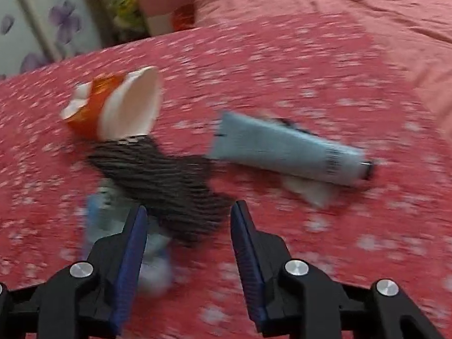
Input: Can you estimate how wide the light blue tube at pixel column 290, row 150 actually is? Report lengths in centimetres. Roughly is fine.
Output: 3cm
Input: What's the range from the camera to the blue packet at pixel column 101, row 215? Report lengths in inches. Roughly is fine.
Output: 7in
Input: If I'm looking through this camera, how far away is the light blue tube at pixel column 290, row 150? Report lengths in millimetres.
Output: 191mm
